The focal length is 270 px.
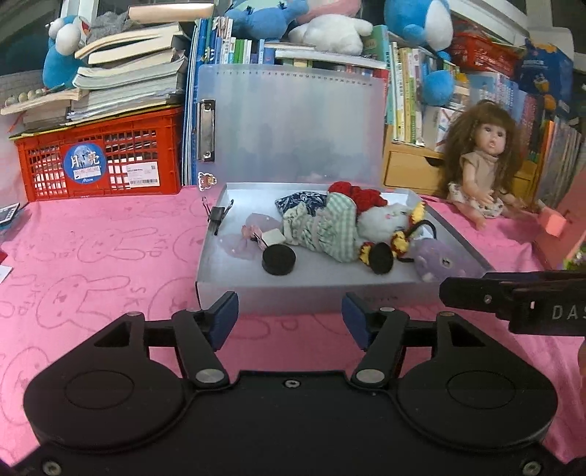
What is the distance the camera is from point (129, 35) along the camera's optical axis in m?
0.279

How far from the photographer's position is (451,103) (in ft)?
1.493

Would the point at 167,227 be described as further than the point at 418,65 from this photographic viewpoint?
No

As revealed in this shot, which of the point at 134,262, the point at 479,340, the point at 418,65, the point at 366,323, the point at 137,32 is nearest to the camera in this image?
the point at 479,340

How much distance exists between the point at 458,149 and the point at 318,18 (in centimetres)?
37.4

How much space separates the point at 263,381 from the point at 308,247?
0.237m

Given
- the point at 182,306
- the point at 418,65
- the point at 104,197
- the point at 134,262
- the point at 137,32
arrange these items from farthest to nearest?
the point at 418,65 > the point at 104,197 > the point at 137,32 > the point at 134,262 > the point at 182,306

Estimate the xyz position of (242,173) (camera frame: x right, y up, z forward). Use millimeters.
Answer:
(-78, 91, 425)

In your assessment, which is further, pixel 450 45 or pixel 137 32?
pixel 450 45

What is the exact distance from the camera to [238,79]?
369 mm

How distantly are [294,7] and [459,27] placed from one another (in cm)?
42.1

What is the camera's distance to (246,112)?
1.294 ft

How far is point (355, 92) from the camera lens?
40.8 cm

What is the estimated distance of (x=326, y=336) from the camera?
200mm

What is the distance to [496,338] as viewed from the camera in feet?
0.629

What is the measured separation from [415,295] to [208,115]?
0.362 meters

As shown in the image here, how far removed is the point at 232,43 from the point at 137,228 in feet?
1.034

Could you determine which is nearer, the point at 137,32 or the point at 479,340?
the point at 479,340

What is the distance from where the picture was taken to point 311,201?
0.348 m

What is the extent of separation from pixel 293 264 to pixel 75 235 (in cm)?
29.8

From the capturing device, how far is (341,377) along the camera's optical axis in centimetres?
6.1

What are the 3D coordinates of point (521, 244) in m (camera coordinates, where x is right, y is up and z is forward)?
(0.387, -0.023, 0.341)

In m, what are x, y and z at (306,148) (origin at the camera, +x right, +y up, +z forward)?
(0.024, 0.137, 0.438)
